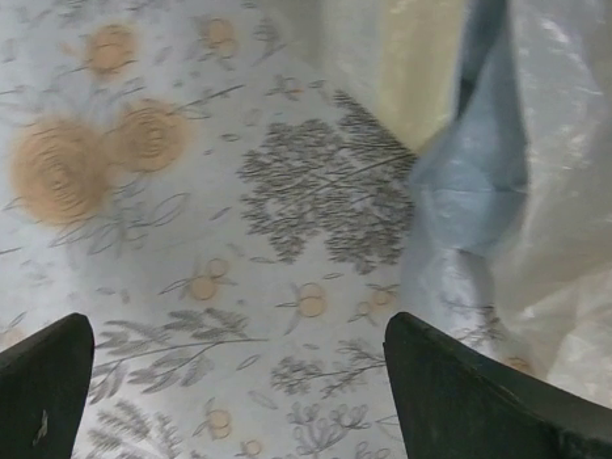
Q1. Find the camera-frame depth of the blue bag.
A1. I'd estimate 0.206 m.

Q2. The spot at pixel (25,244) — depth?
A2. About 0.234 m.

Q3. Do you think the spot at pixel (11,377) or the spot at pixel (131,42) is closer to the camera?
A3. The spot at pixel (11,377) is nearer the lens.

